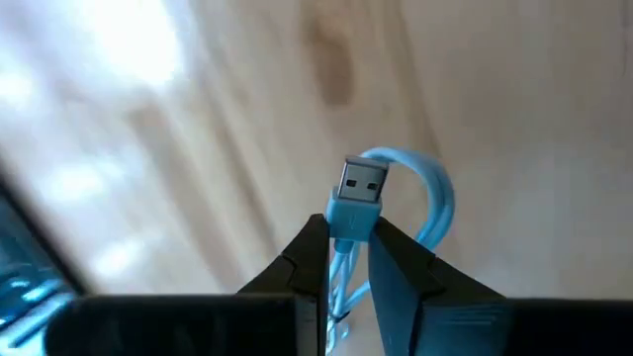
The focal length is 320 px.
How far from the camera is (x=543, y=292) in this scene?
0.12 meters

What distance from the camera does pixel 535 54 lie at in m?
0.09

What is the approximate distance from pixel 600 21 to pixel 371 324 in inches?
6.21

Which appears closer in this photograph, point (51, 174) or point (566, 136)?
point (566, 136)

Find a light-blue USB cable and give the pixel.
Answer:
(434, 198)

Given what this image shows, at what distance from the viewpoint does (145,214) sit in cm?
24.1

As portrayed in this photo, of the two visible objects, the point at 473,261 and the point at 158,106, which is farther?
the point at 158,106

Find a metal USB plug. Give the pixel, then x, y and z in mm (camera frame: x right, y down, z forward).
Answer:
[363, 183], at (13, 1, 91)

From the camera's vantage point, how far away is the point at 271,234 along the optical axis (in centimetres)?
17.9

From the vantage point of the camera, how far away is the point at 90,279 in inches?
15.33

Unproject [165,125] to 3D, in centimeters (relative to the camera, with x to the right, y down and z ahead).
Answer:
(-8.6, -3.1, 17.9)

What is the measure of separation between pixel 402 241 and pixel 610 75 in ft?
0.23

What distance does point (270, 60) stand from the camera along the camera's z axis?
0.13m

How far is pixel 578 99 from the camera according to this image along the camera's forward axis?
0.09 m

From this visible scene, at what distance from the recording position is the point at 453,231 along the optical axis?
0.12 m

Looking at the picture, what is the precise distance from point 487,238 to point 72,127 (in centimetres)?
27.5

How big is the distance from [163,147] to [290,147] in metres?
0.09

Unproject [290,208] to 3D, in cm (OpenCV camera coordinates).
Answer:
(-1.4, 1.4, 16.2)

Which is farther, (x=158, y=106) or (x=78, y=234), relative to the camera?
(x=78, y=234)
